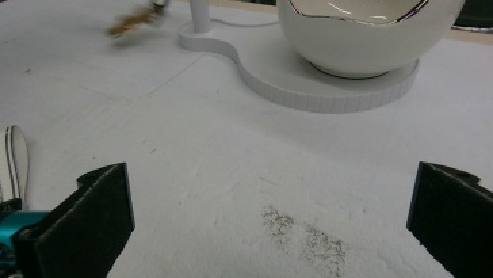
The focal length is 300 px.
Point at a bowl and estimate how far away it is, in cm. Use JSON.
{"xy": [359, 37], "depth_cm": 19.8}
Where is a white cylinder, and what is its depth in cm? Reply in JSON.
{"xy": [201, 25], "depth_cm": 33.0}
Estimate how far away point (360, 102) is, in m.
0.233
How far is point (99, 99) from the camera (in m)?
0.274
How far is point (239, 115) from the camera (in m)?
0.243
